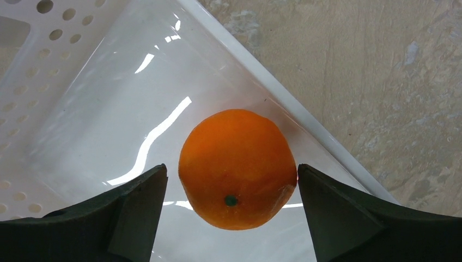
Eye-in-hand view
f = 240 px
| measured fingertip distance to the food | 33 millimeters. |
